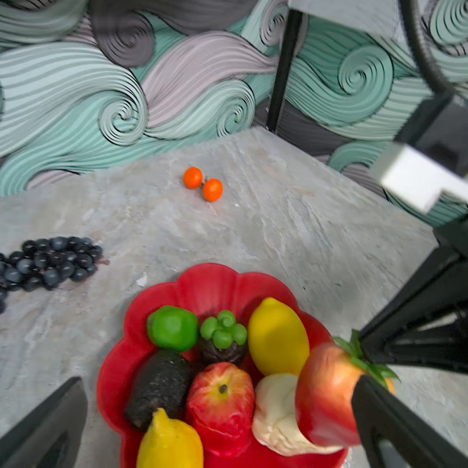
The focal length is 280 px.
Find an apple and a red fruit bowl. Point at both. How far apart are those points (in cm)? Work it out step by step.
Apple: at (221, 400), depth ≈ 25.0 cm
Red fruit bowl: at (210, 289), depth ≈ 38.3 cm
Offset in the image plane ≈ 6.8 cm
Depth offset = 38.3 - 25.0 = 13.3 cm
Distance = √(offset in the image plane² + depth offset²) = √(6.8² + 13.3²) = 14.9 cm
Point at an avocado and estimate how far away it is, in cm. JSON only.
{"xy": [166, 374], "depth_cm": 26.9}
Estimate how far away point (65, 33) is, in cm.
47.7
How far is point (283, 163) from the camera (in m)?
0.713
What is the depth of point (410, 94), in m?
0.603
